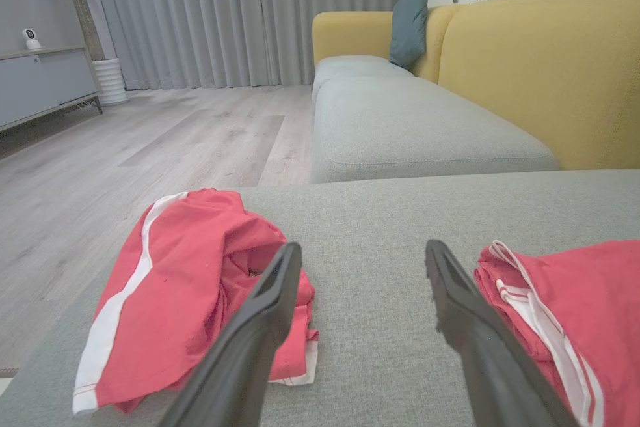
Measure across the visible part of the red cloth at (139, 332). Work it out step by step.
Real size ≈ 22.1 cm
Opposite edges: (83, 411), (238, 194)
Apparent size = √((238 - 83)² + (411 - 194)²) = 267 px
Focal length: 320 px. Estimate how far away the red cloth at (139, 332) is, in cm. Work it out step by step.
Depth = focal length × real size / apparent size = 320 × 22.1 / 267 = 26.5 cm
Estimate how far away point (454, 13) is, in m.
1.457
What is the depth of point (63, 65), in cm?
208.6
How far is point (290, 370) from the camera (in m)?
0.205
